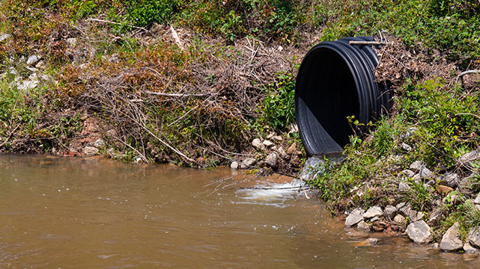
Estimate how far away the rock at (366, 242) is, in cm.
1400.0
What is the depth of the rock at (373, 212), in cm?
1505.5
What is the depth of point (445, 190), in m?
14.672
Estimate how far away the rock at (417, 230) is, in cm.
1403.1
